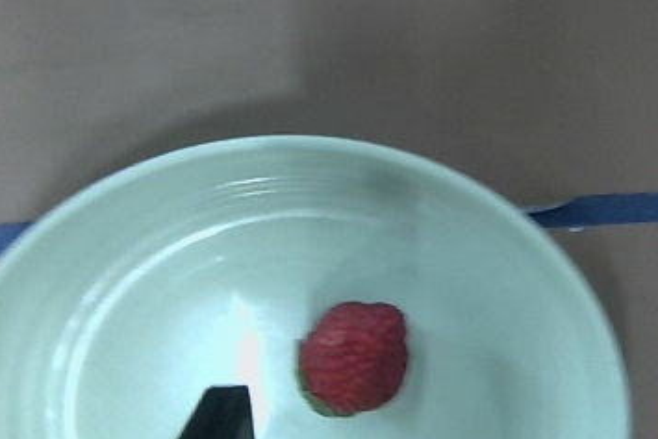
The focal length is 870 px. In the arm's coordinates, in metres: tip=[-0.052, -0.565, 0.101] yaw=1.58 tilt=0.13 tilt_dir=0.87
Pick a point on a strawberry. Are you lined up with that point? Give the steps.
Strawberry: at (351, 363)
Where the gripper would land: (466, 235)
Gap right in the picture ≈ -0.033 m
Gap up in the picture ≈ -0.031 m
Picture right, in the arm's axes = (cos(yaw), sin(yaw)) = (cos(1.58), sin(1.58)) = (-0.009, 1.000)
Picture up, in the arm's axes = (-sin(yaw), cos(yaw)) = (-1.000, -0.009)
Move = gap right × picture right + gap up × picture up = -0.033 × (-0.009, 1.000) + (-0.031) × (-1.000, -0.009) = (0.031, -0.033) m
Goal = tip + move = (-0.052, -0.565) + (0.031, -0.033) = (-0.021, -0.598) m
Distance to move = √(0.031² + (-0.033)²) = 0.045 m
Lined up (within 0.02 m)? 0.045 ≥ 0.02, so no
